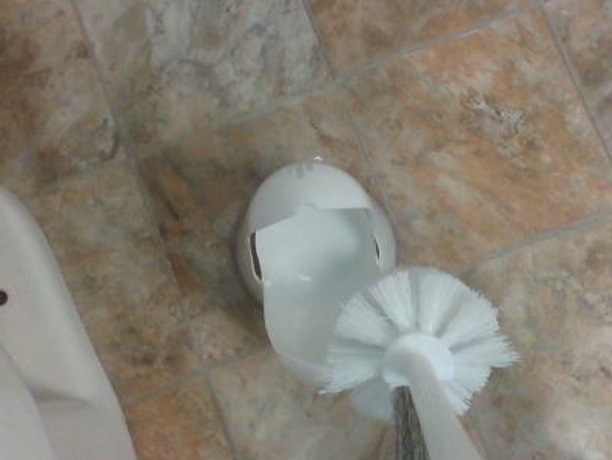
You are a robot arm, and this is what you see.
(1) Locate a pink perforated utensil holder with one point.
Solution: pink perforated utensil holder not visible
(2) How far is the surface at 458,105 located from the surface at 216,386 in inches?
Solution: 12.6
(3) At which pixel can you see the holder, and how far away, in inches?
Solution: 298,252, 26.9 inches
